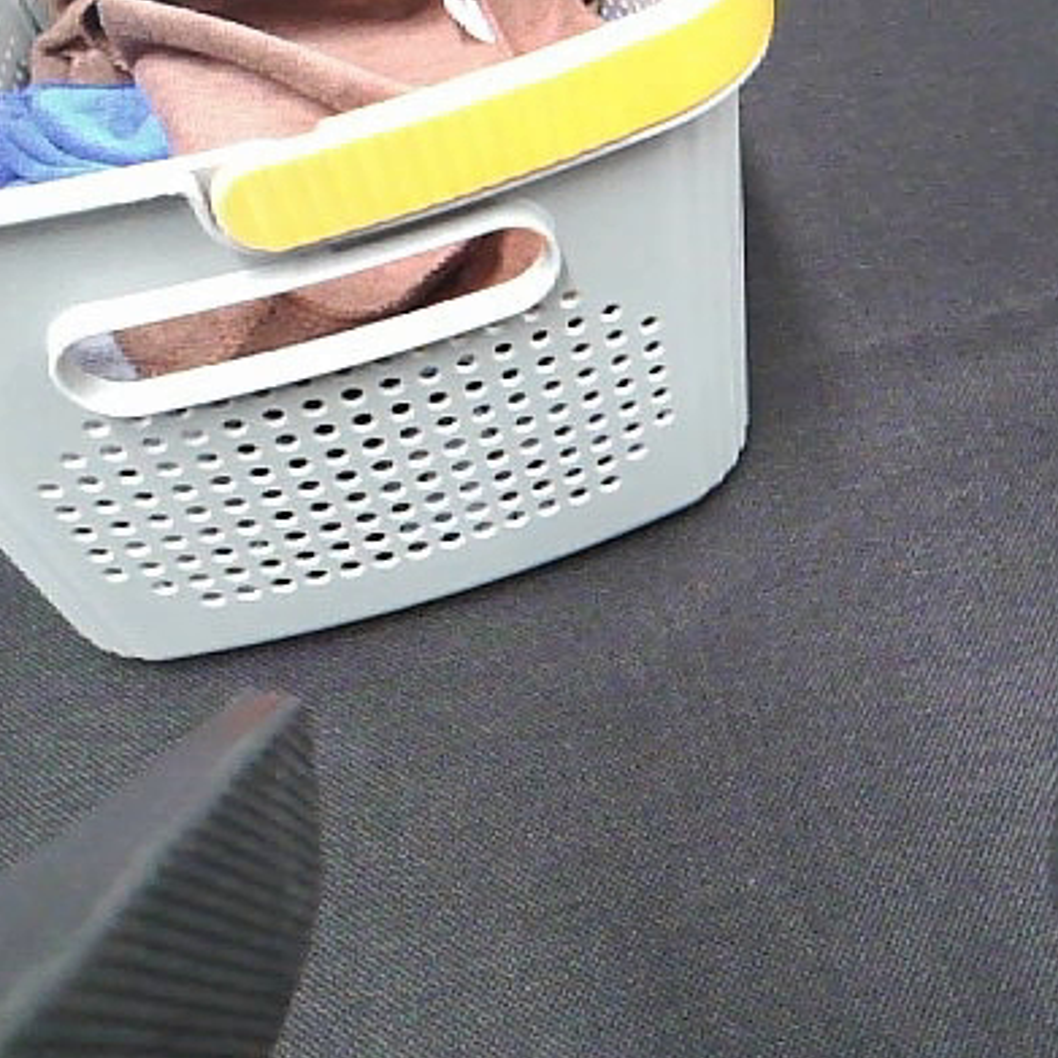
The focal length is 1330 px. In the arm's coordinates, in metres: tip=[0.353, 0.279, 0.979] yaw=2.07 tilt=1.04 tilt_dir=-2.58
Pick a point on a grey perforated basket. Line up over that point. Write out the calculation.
Grey perforated basket: at (404, 453)
Going straight down, the gripper lands: below the image
Error right in the image ≈ -0.092 m
Error up in the image ≈ 0.178 m
Image right, in the arm's axes = (cos(yaw), sin(yaw)) = (cos(2.07), sin(2.07)) = (-0.479, 0.878)
Image up, in the arm's axes = (-sin(yaw), cos(yaw)) = (-0.878, -0.479)
Move = error right * image right + error up * image up = -0.092 * (-0.479, 0.878) + 0.178 * (-0.878, -0.479) = (-0.112, -0.166) m
Target = tip + move = (0.353, 0.279) + (-0.112, -0.166) = (0.241, 0.113) m
Distance to move = sqrt((-0.112)^2 + (-0.166)^2) = 0.200 m
Lined up already (within 0.02 m)? 0.200 >= 0.02, so no
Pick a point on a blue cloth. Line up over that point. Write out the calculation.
Blue cloth: at (58, 125)
Going straight down, the gripper lands: below the image
Error right in the image ≈ -0.239 m
Error up in the image ≈ 0.337 m
Image right, in the arm's axes = (cos(yaw), sin(yaw)) = (cos(2.07), sin(2.07)) = (-0.479, 0.878)
Image up, in the arm's axes = (-sin(yaw), cos(yaw)) = (-0.878, -0.479)
Move = error right * image right + error up * image up = -0.239 * (-0.479, 0.878) + 0.337 * (-0.878, -0.479) = (-0.181, -0.371) m
Target = tip + move = (0.353, 0.279) + (-0.181, -0.371) = (0.172, -0.092) m
Distance to move = sqrt((-0.181)^2 + (-0.371)^2) = 0.413 m
Lined up already (within 0.02 m)? 0.413 >= 0.02, so no
